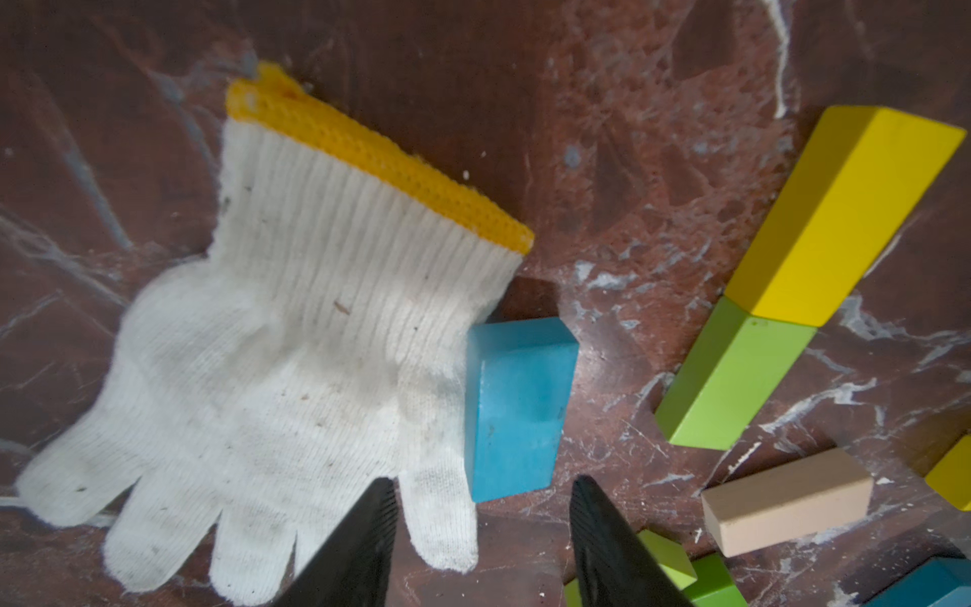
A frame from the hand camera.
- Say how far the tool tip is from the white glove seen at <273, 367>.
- Estimated at 6.9 centimeters.
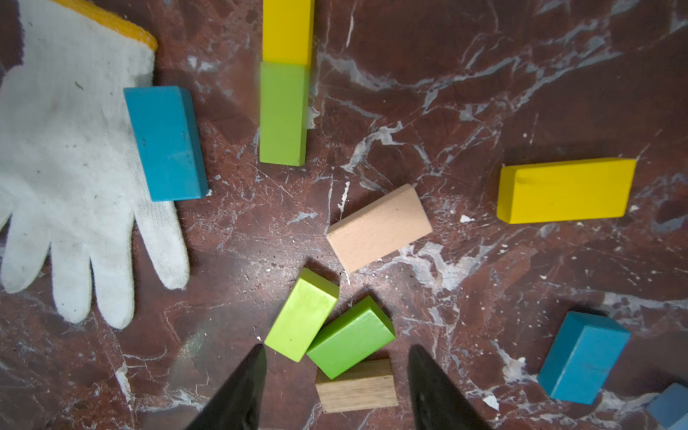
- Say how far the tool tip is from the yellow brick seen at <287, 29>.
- Estimated at 14.5 centimeters.
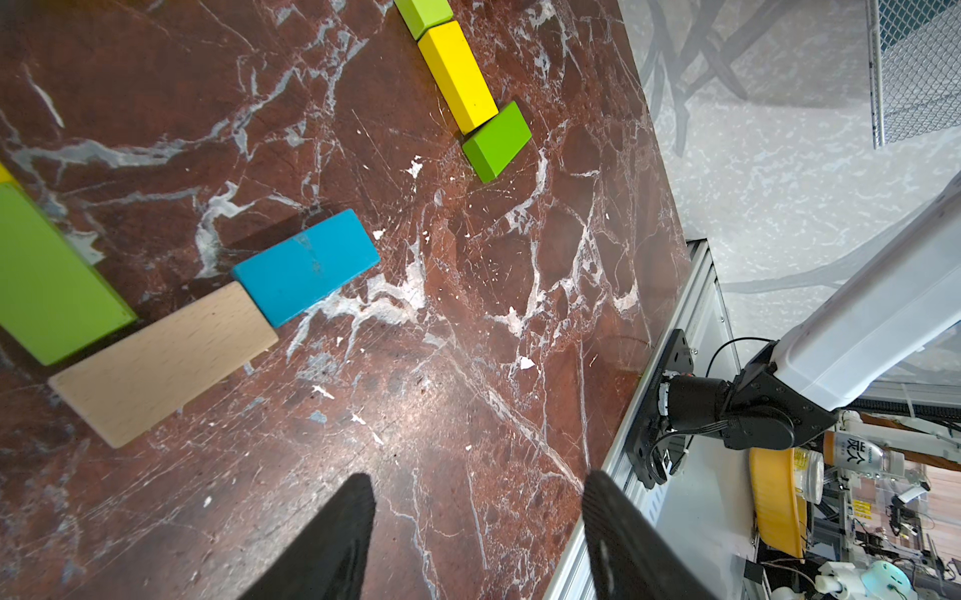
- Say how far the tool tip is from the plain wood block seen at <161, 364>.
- Estimated at 12.2 centimeters.
